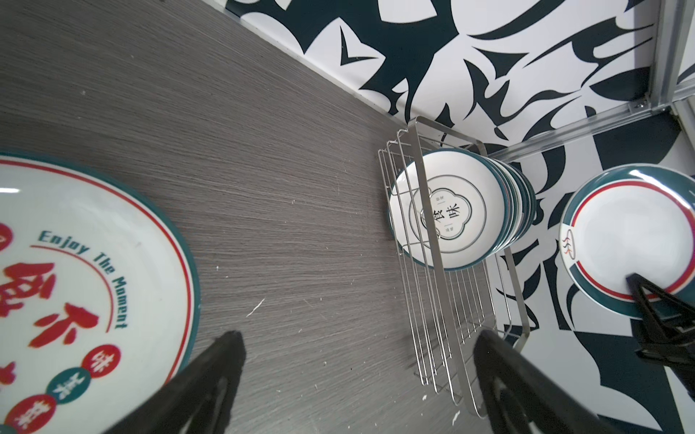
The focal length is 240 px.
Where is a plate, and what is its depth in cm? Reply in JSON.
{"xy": [632, 241], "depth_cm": 35.3}
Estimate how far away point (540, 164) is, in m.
0.71
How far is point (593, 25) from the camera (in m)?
0.39
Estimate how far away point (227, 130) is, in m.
0.28
